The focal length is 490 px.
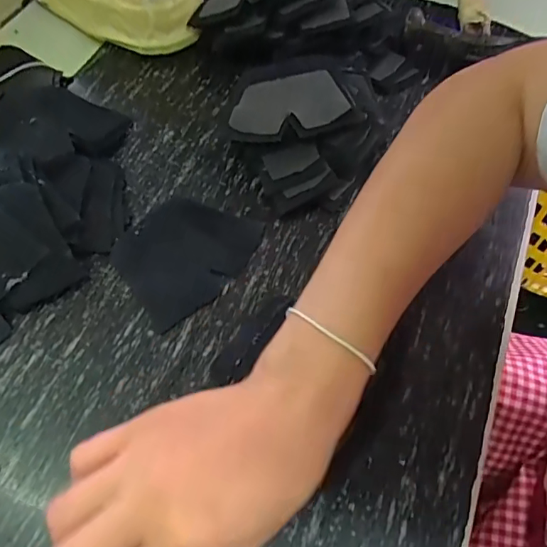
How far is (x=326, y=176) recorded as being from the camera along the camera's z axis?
0.35 meters

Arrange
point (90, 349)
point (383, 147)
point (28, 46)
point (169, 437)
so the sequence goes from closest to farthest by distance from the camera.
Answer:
1. point (169, 437)
2. point (90, 349)
3. point (383, 147)
4. point (28, 46)

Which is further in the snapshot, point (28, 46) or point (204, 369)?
point (28, 46)

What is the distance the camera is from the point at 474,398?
0.958 ft

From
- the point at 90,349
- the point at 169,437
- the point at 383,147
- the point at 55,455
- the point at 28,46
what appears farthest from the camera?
the point at 28,46

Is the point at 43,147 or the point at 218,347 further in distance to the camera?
the point at 43,147

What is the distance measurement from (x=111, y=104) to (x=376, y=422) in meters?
0.32

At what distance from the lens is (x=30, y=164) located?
33.9 cm

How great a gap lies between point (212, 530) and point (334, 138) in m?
0.26

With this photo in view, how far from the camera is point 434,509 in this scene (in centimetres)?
26.2

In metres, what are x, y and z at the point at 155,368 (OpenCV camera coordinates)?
(-0.072, 0.058, 0.299)

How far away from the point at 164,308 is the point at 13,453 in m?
0.12

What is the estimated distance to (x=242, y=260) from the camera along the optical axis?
0.34 metres

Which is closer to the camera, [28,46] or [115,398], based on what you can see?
[115,398]

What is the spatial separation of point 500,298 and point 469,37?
0.811 feet

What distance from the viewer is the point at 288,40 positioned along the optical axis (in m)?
0.39

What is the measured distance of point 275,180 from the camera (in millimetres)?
354

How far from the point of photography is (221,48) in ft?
1.35

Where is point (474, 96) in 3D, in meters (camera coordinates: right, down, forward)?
(0.110, -0.096, 0.265)

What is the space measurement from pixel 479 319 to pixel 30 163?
32.3cm

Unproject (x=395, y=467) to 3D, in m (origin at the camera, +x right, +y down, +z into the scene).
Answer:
(0.068, 0.109, 0.273)

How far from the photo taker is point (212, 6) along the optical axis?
425mm

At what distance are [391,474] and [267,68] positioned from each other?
318 millimetres
